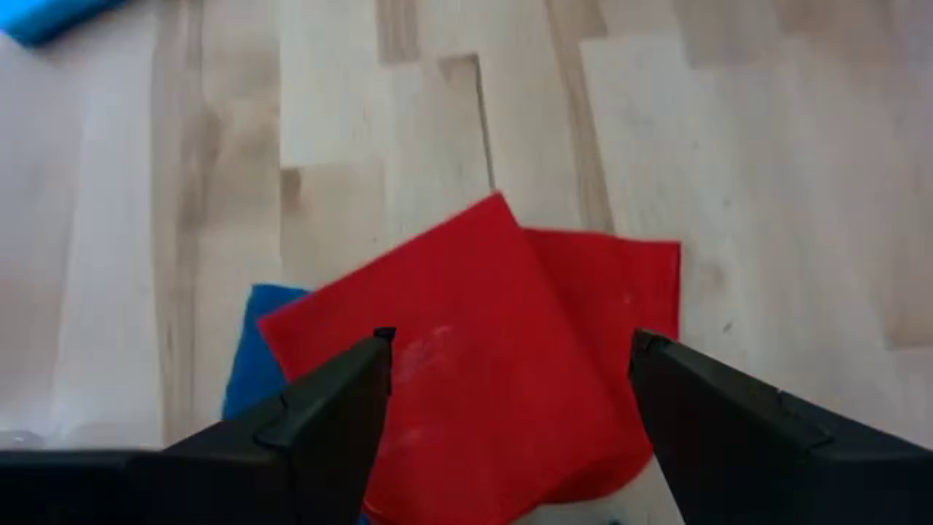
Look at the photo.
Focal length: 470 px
Which side edge of the image, right or left, would the sponge at [251, 362] reach first if pushed sideways along the shortest route out?
Answer:
Left.
To drag the sponge at [251, 362] toward the middle of the image, which side of it do you hold, right or left?
Answer:
Right.
